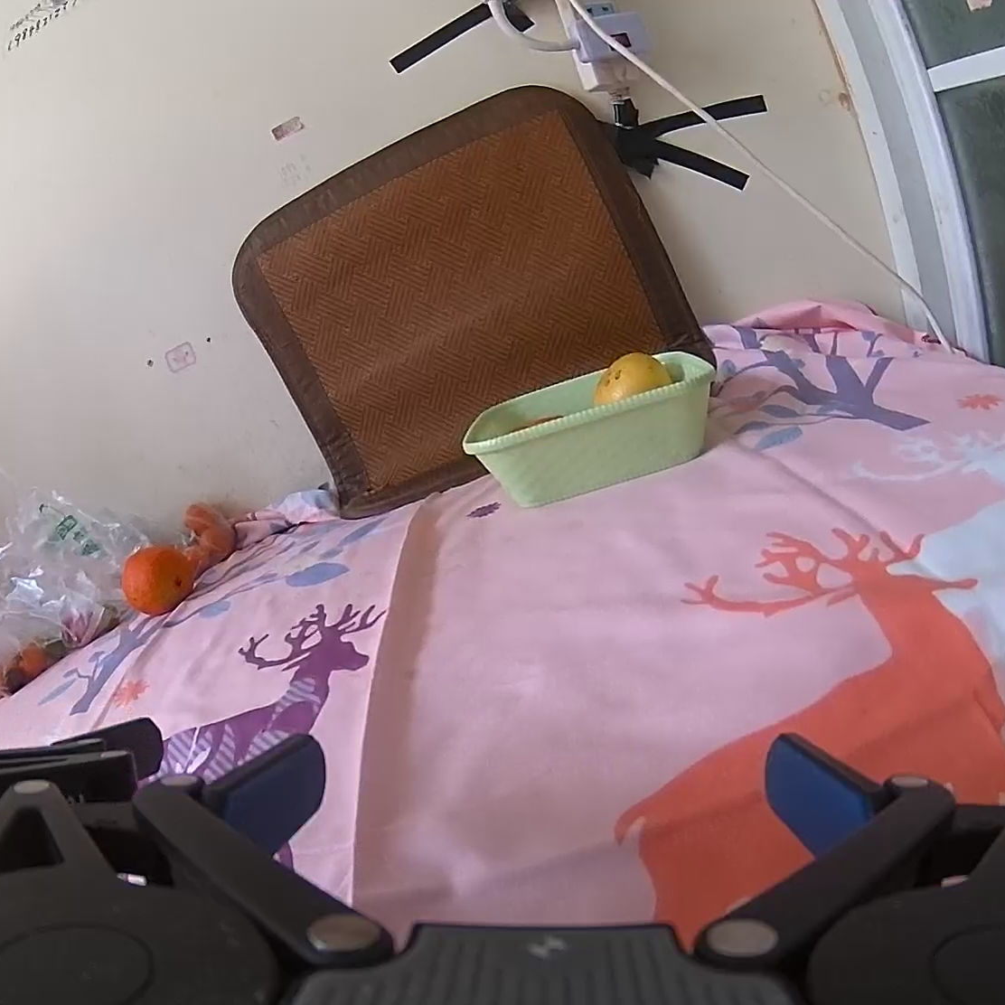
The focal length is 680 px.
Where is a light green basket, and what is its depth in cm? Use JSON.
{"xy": [630, 438], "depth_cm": 41.4}
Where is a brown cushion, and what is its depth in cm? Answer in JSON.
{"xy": [490, 258], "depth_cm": 57.5}
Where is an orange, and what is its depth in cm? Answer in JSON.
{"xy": [158, 577], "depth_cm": 52.1}
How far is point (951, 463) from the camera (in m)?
0.305
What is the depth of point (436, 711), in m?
0.274
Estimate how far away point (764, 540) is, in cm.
30.4
